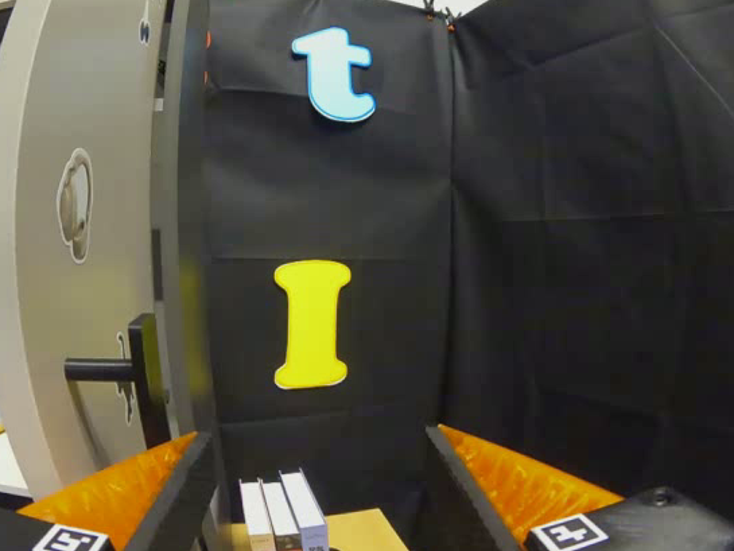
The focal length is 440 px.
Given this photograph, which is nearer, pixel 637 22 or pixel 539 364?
pixel 637 22

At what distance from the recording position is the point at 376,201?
38.13 inches

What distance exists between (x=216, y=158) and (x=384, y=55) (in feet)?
1.743

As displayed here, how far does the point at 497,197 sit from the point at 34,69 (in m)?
0.936

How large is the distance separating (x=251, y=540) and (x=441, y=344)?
2.360ft

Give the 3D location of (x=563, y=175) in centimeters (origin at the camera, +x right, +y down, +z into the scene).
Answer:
(39.4, -21.2, 77.3)

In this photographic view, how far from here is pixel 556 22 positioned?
0.724 meters

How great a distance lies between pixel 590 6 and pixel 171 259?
0.921 m

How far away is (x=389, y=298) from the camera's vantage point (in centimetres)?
99.4

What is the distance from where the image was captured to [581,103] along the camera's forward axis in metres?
0.716

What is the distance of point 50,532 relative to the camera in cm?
5.9

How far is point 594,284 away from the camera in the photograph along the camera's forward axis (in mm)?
721

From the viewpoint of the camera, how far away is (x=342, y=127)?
0.928 meters

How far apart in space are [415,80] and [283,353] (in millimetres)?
824

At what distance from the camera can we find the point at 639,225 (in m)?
0.637

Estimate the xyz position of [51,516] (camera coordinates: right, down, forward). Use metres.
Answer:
(-0.076, 0.073, 0.072)

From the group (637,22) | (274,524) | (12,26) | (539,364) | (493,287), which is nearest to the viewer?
(12,26)

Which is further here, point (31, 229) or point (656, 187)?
point (656, 187)

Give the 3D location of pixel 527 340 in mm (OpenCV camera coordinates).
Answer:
(336, 155, 853)

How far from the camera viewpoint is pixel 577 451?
0.715 metres

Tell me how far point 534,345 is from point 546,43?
72.9 cm

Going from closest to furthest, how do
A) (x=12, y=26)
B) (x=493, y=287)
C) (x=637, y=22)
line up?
(x=12, y=26)
(x=637, y=22)
(x=493, y=287)

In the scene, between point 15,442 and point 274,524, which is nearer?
point 15,442
